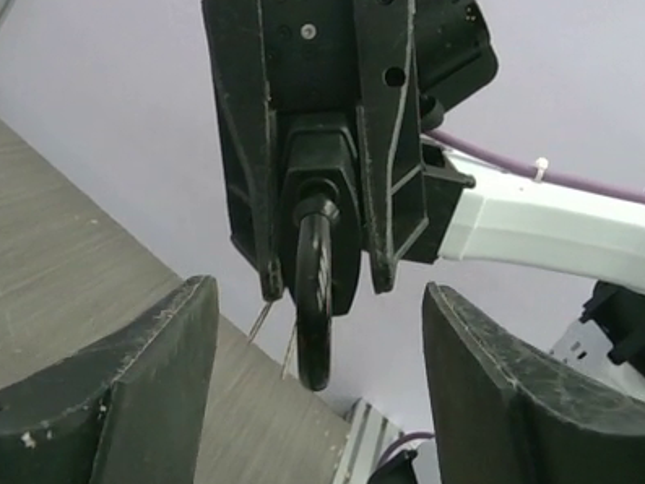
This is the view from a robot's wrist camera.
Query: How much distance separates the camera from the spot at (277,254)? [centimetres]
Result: 20.4 centimeters
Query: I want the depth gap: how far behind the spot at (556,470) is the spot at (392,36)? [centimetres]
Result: 16.5 centimeters
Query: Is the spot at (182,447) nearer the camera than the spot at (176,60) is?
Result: Yep
